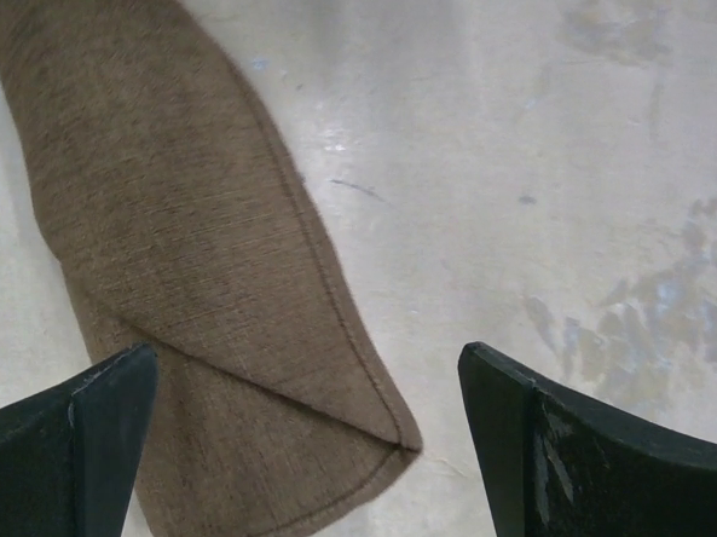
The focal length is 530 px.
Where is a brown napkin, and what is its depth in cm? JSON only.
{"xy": [188, 238], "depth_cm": 18.5}
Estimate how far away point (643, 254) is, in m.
0.30
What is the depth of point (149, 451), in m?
0.19
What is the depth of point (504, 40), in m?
0.28
